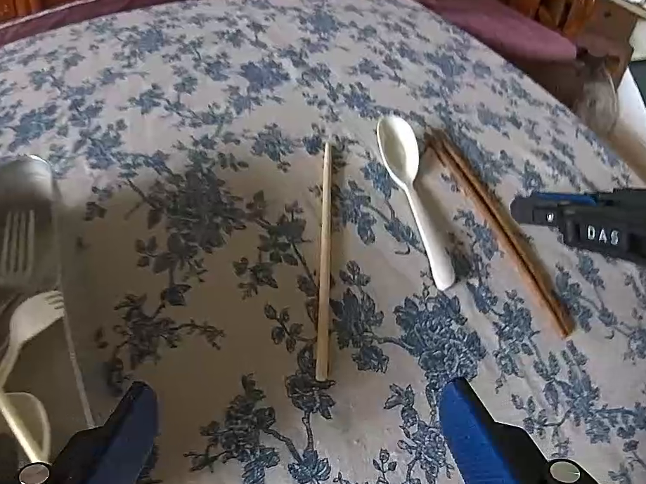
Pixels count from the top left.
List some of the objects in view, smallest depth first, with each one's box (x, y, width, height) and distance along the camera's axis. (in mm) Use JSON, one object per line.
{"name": "wooden chopstick", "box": [426, 130, 148, 209], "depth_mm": 286}
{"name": "metal spoon", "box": [377, 116, 79, 175], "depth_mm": 327}

